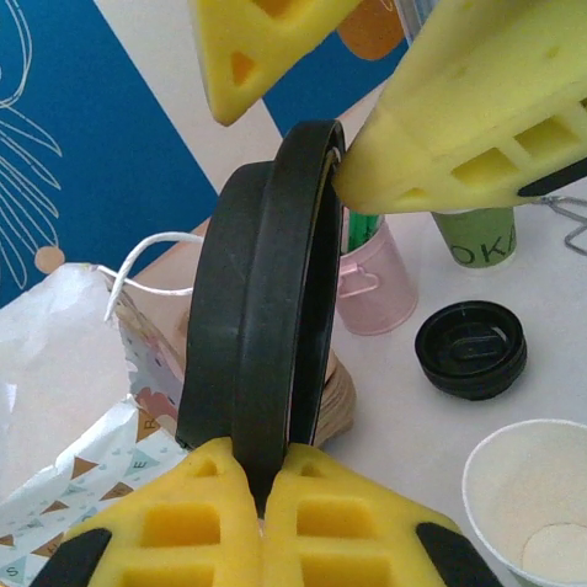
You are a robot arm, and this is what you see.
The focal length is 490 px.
If I rotate the picture 270 degrees clockwise, is the gripper above or below the spare lid at (471, 351)?
below
If you're looking at the black lid at (268, 308) in the image and want to look at the spare lid at (471, 351) next, which way do you shift your gaze, right or left?
right
In a depth visualization where nearer surfaces are drawn brighter, which would appear darker, the spare lid at (471, 351) or the black lid at (268, 308)?
the spare lid
